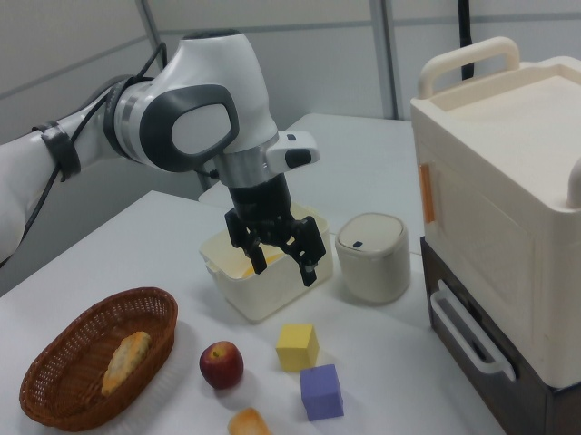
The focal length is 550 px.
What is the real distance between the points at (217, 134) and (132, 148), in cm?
9.4
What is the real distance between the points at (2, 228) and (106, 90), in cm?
23.4
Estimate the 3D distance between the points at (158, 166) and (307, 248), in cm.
22.2
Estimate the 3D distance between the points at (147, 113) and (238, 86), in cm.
10.8
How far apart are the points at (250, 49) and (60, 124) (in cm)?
22.9
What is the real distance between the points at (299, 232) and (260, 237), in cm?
8.0
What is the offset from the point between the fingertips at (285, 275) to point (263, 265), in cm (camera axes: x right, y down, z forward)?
-3.2, -1.2, 2.7
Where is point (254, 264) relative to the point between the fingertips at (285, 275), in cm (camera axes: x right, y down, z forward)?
-4.5, -1.6, 1.1
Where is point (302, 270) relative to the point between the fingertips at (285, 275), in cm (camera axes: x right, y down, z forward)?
2.4, -1.3, -5.0
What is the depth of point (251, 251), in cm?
79.2
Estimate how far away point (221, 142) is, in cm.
60.4
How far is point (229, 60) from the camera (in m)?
0.60
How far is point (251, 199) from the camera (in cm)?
68.5
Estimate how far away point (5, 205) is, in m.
0.49
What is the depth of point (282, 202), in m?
0.70
